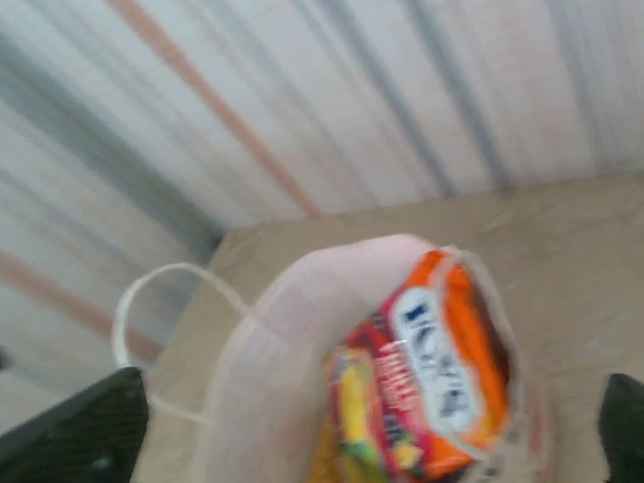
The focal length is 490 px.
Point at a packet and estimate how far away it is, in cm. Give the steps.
Position in the image: (418, 395)
Edge pixels: (368, 318), (451, 471)
Size in the image = sqrt((451 - 368)**2 + (471 - 318)**2) = 174 px
True size ~ 11.7 cm
Depth = focal length * true size / size in the image = 490 * 11.7 / 174 = 32.9 cm
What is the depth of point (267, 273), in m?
0.85
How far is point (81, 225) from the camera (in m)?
0.84
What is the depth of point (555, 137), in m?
0.58
